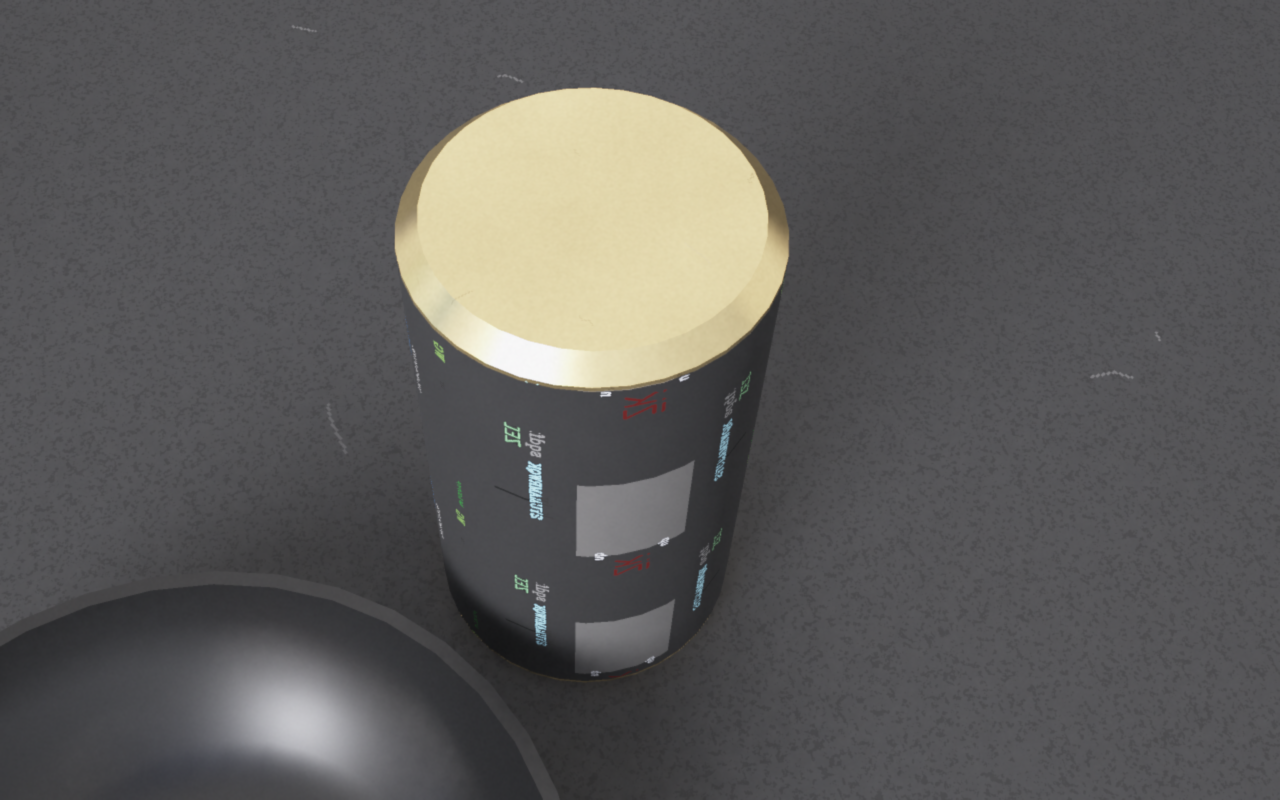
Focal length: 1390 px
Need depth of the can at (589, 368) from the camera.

214 mm

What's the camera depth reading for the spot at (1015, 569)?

334 mm

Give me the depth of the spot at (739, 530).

337 mm

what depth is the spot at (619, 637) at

291 mm

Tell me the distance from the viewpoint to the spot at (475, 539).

271 mm

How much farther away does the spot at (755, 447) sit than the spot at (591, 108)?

107 mm

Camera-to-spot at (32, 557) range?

324 mm

